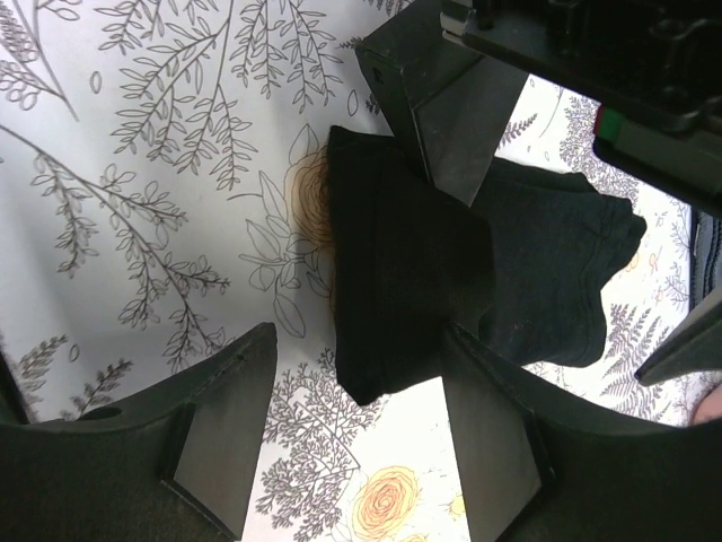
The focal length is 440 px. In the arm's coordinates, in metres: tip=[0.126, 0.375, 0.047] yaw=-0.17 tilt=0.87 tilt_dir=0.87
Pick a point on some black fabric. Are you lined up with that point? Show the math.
Black fabric: at (414, 264)
Going straight down, the gripper lands at: (357, 332)
Offset right in the picture: about 0.017 m
Offset up in the picture: about 0.023 m
Picture right, in the arm's axes = (cos(yaw), sin(yaw)) = (cos(-0.17), sin(-0.17)) = (0.986, -0.169)
Picture up, in the arm's axes = (-sin(yaw), cos(yaw)) = (0.169, 0.986)
Move = offset right * picture right + offset up * picture up = 0.017 * (0.986, -0.169) + 0.023 * (0.169, 0.986) = (0.021, 0.020) m
Target = tip + move = (0.126, 0.375) + (0.021, 0.020) = (0.147, 0.395) m
Length of the move = sqrt(0.021^2 + 0.020^2) = 0.029 m
Lined up (within 0.02 m)? 0.029 >= 0.02, so no
